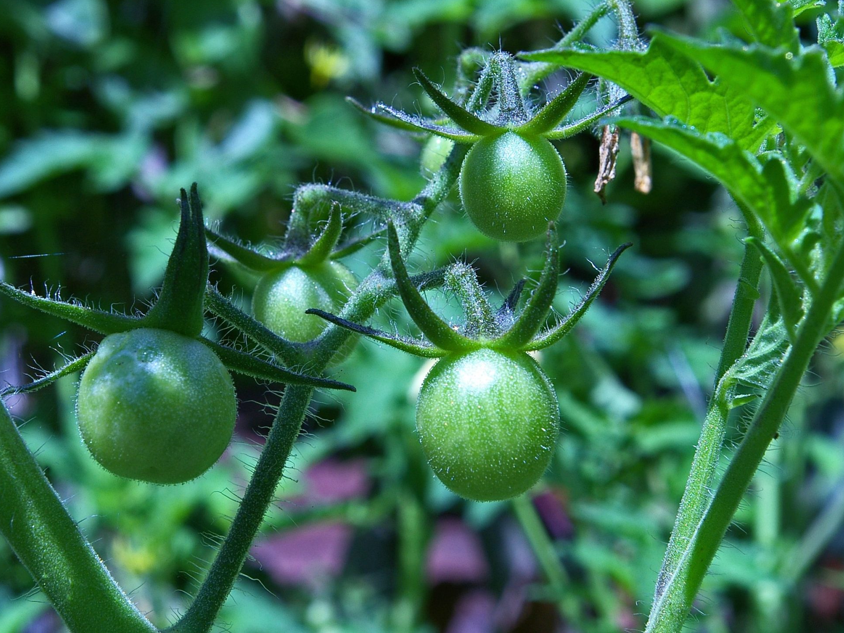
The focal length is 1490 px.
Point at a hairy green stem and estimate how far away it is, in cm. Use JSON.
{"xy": [712, 416], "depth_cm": 15.8}
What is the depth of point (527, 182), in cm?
17.0
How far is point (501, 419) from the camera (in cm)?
16.5
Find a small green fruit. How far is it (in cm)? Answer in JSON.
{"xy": [157, 406], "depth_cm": 15.4}
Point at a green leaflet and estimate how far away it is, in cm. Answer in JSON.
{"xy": [668, 86], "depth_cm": 14.1}
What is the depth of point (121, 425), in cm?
15.5
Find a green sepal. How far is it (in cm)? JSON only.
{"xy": [69, 310], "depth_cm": 15.4}
